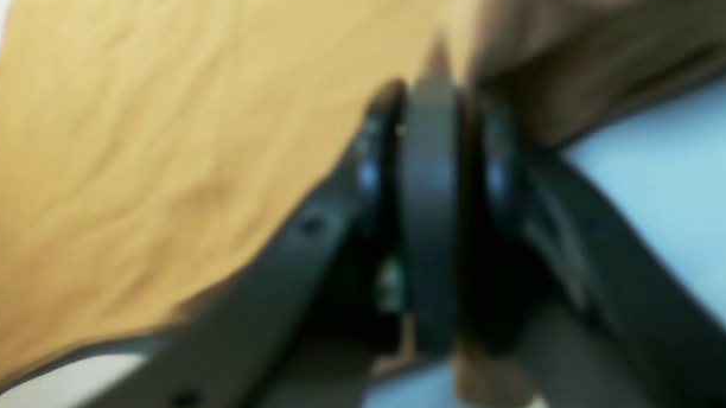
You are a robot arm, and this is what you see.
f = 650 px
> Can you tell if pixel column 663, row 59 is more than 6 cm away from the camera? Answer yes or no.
Yes
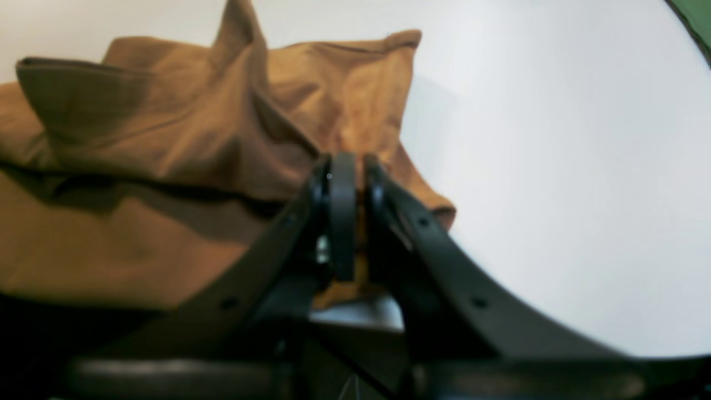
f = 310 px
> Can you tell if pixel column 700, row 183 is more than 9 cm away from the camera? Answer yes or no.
Yes
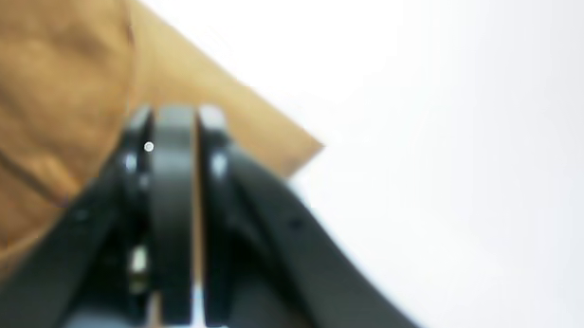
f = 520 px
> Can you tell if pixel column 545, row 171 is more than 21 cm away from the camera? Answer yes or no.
Yes
